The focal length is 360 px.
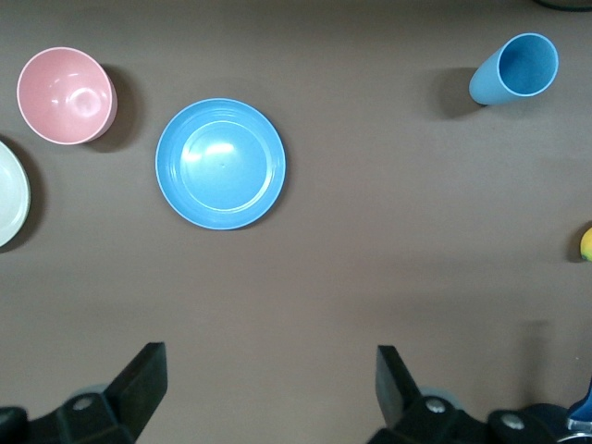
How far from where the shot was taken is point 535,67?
1.631ft

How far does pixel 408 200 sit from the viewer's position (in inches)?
22.52

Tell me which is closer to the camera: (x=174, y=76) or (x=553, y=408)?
(x=174, y=76)

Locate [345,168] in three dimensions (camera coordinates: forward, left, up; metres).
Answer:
(0.568, -0.075, 0.087)

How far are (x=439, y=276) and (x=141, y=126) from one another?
1.761ft

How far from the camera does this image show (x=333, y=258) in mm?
581

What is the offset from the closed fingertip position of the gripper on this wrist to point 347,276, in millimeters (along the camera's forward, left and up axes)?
(420, -90, -26)

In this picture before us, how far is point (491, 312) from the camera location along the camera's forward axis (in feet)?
1.935

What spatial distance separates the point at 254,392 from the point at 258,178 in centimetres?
35.9

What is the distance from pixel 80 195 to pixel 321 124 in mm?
402

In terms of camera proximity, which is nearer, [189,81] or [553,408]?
[189,81]

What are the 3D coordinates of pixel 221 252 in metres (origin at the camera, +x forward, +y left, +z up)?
(0.581, 0.125, -0.046)

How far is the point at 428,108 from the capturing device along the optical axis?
1.831ft

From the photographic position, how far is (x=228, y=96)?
55.7cm

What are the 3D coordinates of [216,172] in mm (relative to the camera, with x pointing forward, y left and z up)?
(562, 128, 80)

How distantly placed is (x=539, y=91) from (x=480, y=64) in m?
0.114

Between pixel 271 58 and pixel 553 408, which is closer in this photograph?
pixel 271 58

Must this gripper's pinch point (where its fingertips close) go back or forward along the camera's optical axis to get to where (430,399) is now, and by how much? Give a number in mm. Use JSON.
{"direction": "back", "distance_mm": 55}

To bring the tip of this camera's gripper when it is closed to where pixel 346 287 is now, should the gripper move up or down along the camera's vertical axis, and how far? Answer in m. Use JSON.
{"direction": "down", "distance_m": 0.045}

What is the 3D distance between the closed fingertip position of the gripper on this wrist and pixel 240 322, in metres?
0.449

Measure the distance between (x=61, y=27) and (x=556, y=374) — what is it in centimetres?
97.9

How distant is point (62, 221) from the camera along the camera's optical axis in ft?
1.891

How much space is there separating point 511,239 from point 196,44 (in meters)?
0.587

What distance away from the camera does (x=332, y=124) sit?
1.841 feet

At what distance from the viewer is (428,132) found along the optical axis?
0.562 meters
